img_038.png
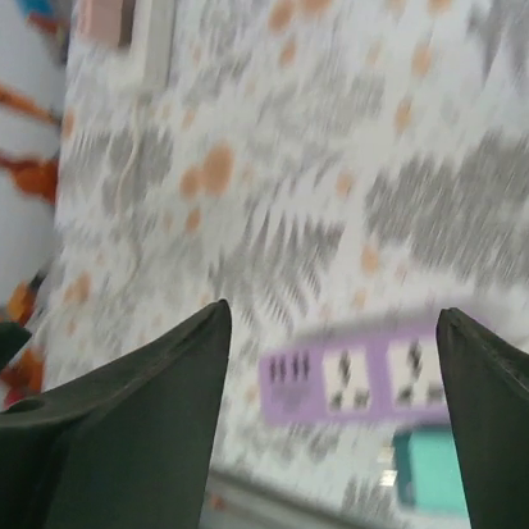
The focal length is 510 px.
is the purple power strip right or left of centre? Right.
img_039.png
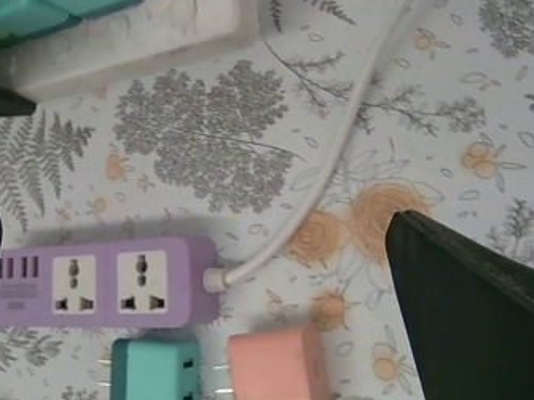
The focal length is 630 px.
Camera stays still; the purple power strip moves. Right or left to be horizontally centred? Right.
